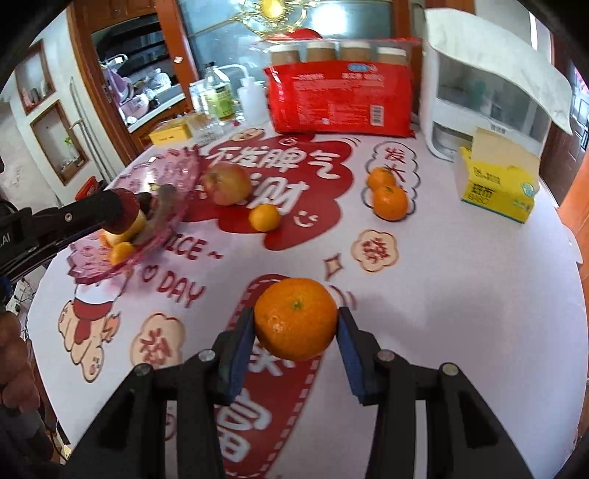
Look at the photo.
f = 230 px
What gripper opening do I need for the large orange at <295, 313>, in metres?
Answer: 0.041
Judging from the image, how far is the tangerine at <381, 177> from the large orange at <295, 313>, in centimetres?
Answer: 23.0
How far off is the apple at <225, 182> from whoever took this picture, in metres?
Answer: 0.270
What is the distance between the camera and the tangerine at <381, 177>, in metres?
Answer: 0.261
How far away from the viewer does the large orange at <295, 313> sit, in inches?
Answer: 4.1
